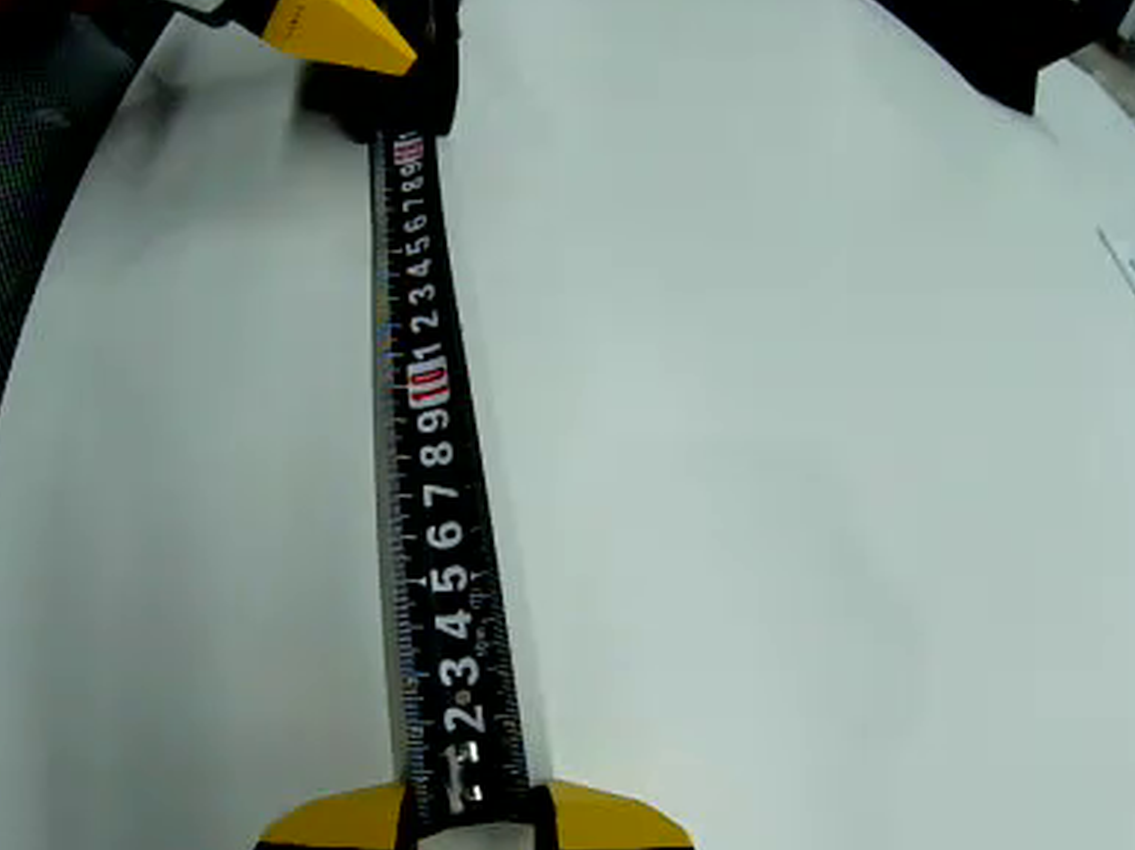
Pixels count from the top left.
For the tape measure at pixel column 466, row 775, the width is 2.4 centimetres.
